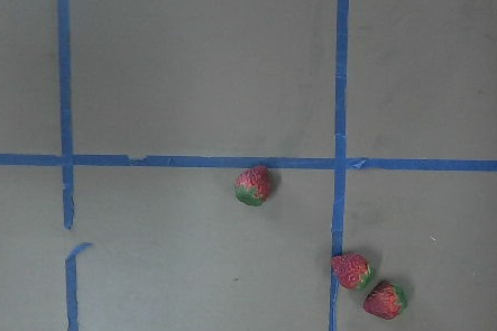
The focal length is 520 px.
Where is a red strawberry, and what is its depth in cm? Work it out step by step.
Pixel: (352, 269)
Edges: (343, 255), (363, 287)
Size in the image = sqrt((363 - 343)^2 + (287 - 255)^2) = 38 px
Physical size ≈ 3.3 cm
Depth = focal length * physical size / size in the image = 520 * 3.3 / 38 = 45.2 cm
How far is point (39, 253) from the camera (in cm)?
47.4
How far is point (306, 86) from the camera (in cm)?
46.1
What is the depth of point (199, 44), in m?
0.455
